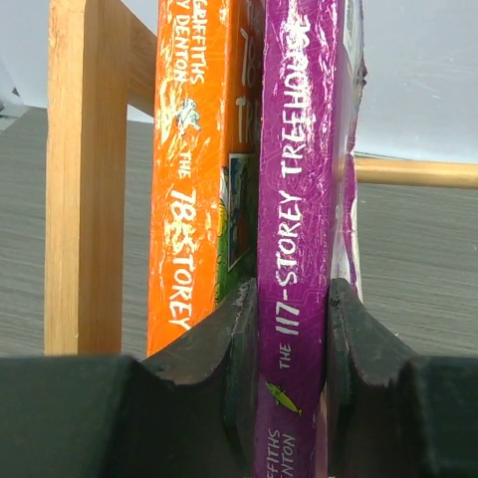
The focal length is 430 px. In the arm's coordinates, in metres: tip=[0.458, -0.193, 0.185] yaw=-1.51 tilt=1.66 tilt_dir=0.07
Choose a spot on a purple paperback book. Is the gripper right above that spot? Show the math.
Purple paperback book: pixel (315, 70)
Where the gripper would land: (288, 293)
Offset right in the image ≈ 0.005 m
Offset up in the image ≈ 0.019 m
Image right, in the arm's axes = (cos(yaw), sin(yaw)) = (cos(-1.51), sin(-1.51)) = (0.061, -0.998)
Image up, in the arm's axes = (-sin(yaw), cos(yaw)) = (0.998, 0.061)
Move = offset right × image right + offset up × image up = 0.005 × (0.061, -0.998) + 0.019 × (0.998, 0.061) = (0.019, -0.004) m
New position = tip + move = (0.458, -0.193) + (0.019, -0.004) = (0.477, -0.197) m
Distance to move = √(0.019² + (-0.004)²) = 0.019 m
Lined up (within 0.02 m)? 0.019 < 0.02, so yes
